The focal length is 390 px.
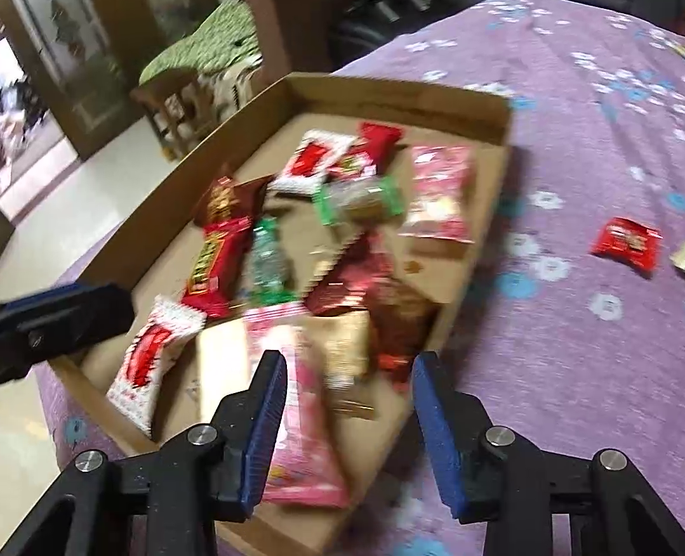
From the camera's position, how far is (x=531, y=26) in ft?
1.331

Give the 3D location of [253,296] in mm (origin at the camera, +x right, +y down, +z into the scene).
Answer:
(-48, 10, 209)

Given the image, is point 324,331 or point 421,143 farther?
point 421,143

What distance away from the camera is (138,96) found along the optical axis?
1.599 m

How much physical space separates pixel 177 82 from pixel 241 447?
194.3 centimetres

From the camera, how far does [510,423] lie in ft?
0.508

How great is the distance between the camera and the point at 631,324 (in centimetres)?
16.4

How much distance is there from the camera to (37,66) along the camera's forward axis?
180.2 cm

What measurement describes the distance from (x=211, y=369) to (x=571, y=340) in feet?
0.595

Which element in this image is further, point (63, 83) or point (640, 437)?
point (63, 83)

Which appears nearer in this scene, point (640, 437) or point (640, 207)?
point (640, 437)

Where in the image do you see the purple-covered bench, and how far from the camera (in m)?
(639, 368), 0.150 m

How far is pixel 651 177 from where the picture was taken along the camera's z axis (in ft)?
0.699

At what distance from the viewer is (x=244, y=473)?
7.2 cm

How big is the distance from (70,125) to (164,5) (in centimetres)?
116.9

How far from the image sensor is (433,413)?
0.300 feet

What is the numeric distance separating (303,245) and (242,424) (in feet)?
0.525

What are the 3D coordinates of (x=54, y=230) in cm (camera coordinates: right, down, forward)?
(-177.8, -26.8, 190.9)
